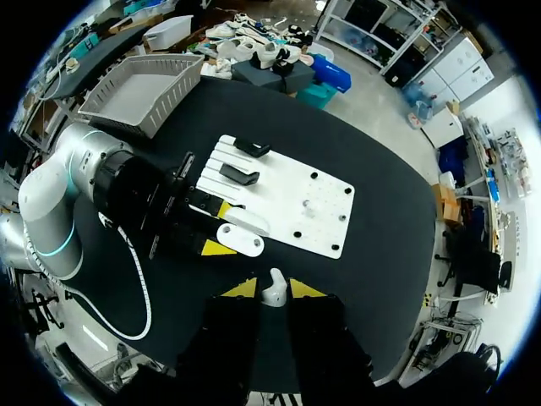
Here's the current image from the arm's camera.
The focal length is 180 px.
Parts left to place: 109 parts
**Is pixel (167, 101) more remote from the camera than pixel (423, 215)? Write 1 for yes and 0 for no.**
0

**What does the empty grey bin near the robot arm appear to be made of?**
Plastic

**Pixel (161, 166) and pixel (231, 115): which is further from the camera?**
Pixel (231, 115) is the more distant one.

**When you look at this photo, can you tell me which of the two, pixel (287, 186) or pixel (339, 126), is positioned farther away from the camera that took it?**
Pixel (339, 126) is the farther one.

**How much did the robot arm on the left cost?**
Can't tell from the photo

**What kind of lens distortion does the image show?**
Fisheye, with curved dark edges

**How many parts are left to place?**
There are 109 parts left to place.

